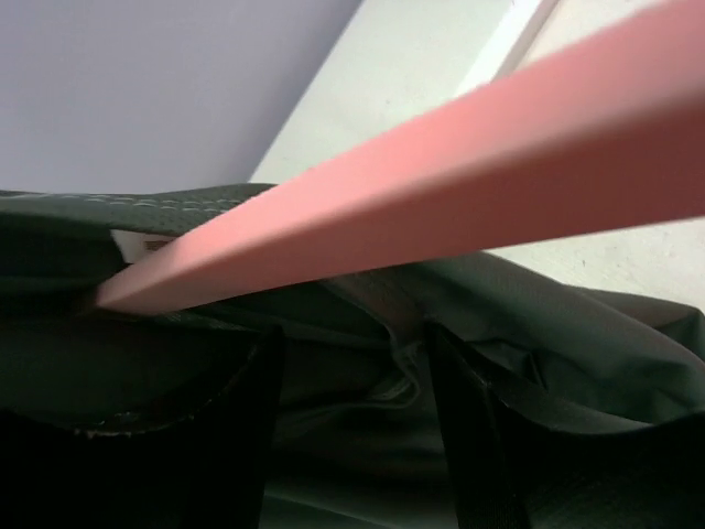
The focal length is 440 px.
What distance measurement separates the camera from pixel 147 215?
0.110 metres

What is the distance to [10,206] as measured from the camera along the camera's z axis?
11.0 cm

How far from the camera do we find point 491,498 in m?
0.081

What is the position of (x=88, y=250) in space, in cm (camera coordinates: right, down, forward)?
(-7.9, -0.6, 12.4)

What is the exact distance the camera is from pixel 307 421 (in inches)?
6.15

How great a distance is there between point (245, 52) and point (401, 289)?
583 millimetres

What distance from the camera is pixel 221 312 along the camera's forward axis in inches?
5.63

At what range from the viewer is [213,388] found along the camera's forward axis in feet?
0.299

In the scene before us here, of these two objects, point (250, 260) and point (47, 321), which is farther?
point (47, 321)

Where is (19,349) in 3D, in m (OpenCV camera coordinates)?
(-0.101, 0.023, 0.127)

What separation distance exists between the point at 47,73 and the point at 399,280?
569 mm

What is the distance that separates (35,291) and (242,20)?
0.570 meters

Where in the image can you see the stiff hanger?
[441,187]

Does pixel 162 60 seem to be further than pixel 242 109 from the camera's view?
No

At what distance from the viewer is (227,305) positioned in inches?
5.52

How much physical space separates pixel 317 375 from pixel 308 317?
0.93 inches

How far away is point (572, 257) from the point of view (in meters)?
0.303
